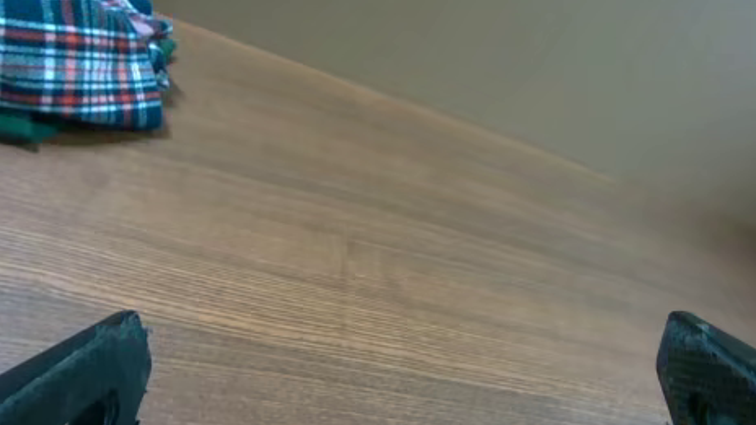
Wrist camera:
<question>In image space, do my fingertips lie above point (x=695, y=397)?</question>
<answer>Yes.</answer>
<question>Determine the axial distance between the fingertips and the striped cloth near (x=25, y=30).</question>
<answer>24.1 centimetres.</answer>
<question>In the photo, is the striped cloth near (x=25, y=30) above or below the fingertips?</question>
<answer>Above.</answer>
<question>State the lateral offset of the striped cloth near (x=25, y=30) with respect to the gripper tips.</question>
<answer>Left 22.8 centimetres.</answer>
